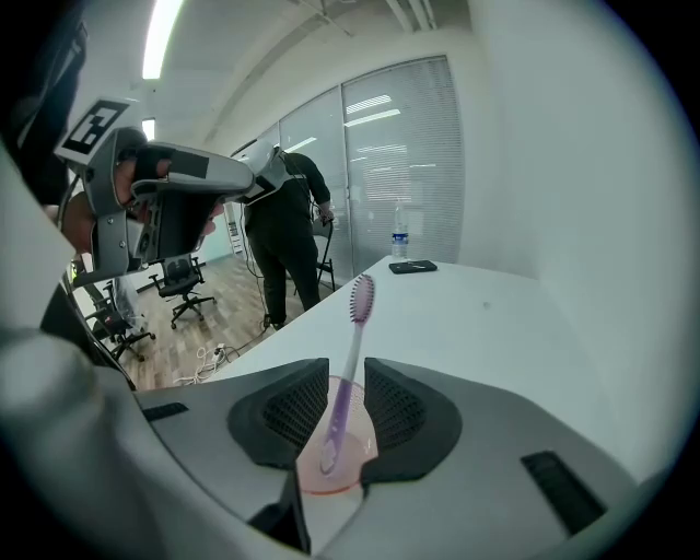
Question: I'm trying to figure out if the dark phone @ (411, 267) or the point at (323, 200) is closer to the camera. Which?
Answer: dark phone @ (411, 267)

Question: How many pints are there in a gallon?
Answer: There are eight pints in a gallon.

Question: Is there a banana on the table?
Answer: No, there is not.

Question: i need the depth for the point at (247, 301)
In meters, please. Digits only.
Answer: 1.9

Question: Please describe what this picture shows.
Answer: A gripper is positioned around a pinkish cup containing a toothbrush at a white table, while a person in dark clothing stands in the room behind it.

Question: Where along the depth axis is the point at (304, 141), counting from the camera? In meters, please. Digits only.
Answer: 1.6

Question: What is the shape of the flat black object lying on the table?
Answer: Roughly rectangular

